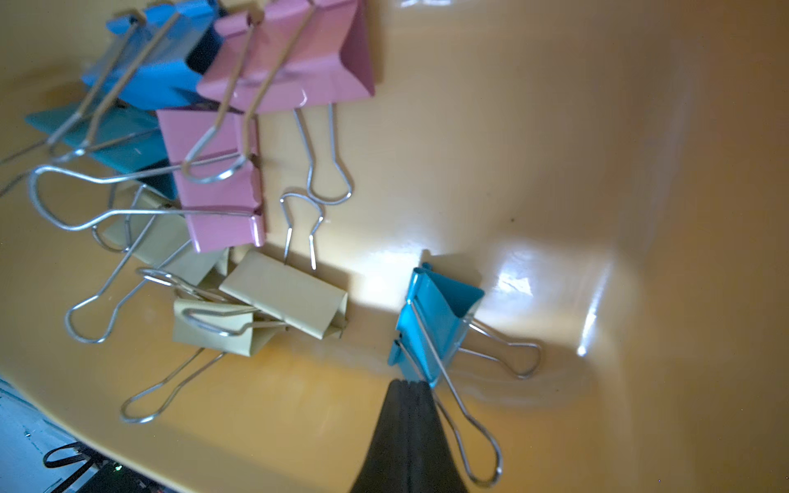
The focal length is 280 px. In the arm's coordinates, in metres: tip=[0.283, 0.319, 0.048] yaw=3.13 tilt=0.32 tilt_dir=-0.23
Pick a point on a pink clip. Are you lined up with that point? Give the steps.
Pink clip: pixel (218, 231)
Where the gripper would land: (415, 359)
Offset right in the picture ~ -0.086 m
Offset up in the picture ~ 0.042 m
Picture right, in the arm's axes = (cos(yaw), sin(yaw)) = (cos(3.13), sin(3.13)) = (-1.000, 0.012)
Picture up, in the arm's axes = (-sin(yaw), cos(yaw)) = (-0.012, -1.000)
Move = offset right * picture right + offset up * picture up = -0.086 * (-1.000, 0.012) + 0.042 * (-0.012, -1.000) = (0.085, -0.043) m
Target = tip + move = (0.283, 0.319) + (0.085, -0.043) = (0.368, 0.276) m
Length of the move = sqrt(0.085**2 + (-0.043)**2) = 0.095 m
Lined up (within 0.02 m)? 0.095 >= 0.02, so no
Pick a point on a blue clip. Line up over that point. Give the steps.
Blue clip: pixel (445, 300)
Where the gripper would land: (415, 359)
Offset right in the picture ~ 0.010 m
Offset up in the picture ~ 0.027 m
Picture right, in the arm's axes = (cos(yaw), sin(yaw)) = (cos(3.13), sin(3.13)) = (-1.000, 0.012)
Picture up, in the arm's axes = (-sin(yaw), cos(yaw)) = (-0.012, -1.000)
Move = offset right * picture right + offset up * picture up = 0.010 * (-1.000, 0.012) + 0.027 * (-0.012, -1.000) = (-0.010, -0.027) m
Target = tip + move = (0.283, 0.319) + (-0.010, -0.027) = (0.273, 0.292) m
Length of the move = sqrt((-0.010)**2 + (-0.027)**2) = 0.029 m
Lined up already (within 0.02 m)? 0.029 >= 0.02, so no
